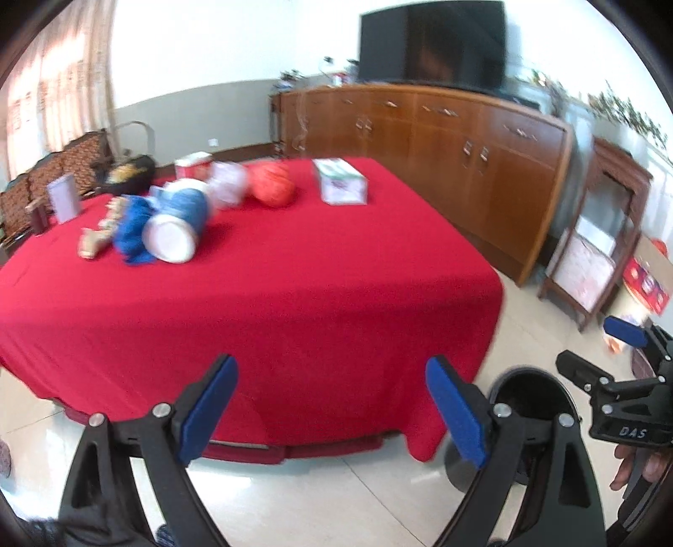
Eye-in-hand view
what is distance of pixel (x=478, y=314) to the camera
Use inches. Around 9.0 in
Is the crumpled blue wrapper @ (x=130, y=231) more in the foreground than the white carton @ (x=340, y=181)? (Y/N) Y
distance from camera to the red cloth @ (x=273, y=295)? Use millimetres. Around 202 mm
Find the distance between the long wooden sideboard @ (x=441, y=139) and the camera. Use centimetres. Around 98.8 cm
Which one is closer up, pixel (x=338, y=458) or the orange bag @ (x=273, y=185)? The orange bag @ (x=273, y=185)
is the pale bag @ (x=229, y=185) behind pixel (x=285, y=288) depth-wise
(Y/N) Y
